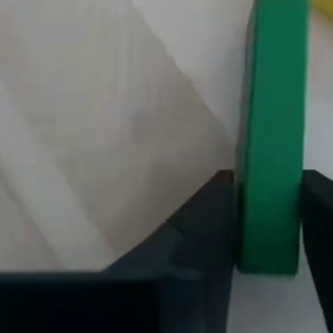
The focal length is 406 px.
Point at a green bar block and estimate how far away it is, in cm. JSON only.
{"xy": [276, 128], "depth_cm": 10.5}
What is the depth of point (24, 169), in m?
0.120
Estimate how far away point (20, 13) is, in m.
0.130
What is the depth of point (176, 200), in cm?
12.1
